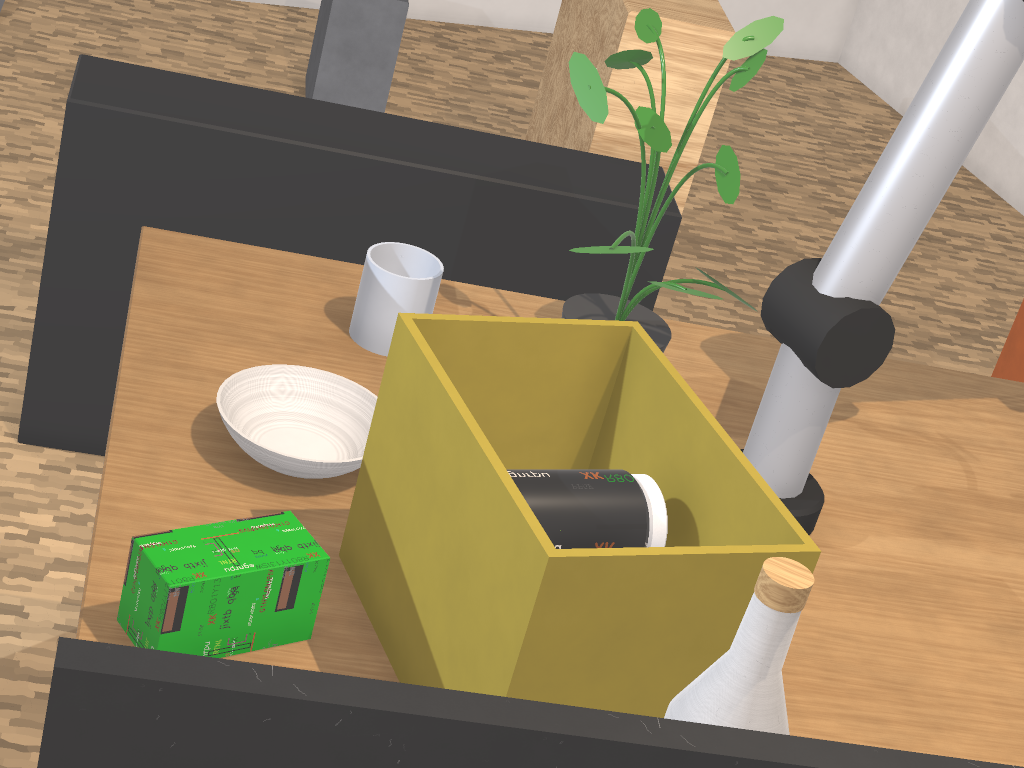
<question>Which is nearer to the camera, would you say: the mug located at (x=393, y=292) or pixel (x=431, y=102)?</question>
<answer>the mug located at (x=393, y=292)</answer>
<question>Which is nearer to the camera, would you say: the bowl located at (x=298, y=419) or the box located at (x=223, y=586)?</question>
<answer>the box</answer>
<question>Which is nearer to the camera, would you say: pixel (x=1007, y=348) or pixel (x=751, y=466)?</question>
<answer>pixel (x=751, y=466)</answer>
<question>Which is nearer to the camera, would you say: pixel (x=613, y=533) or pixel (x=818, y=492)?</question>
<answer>pixel (x=613, y=533)</answer>
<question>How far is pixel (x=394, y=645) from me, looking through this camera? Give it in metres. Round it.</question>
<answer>1.4 m</answer>
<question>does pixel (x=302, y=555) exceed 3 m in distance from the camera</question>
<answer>no</answer>
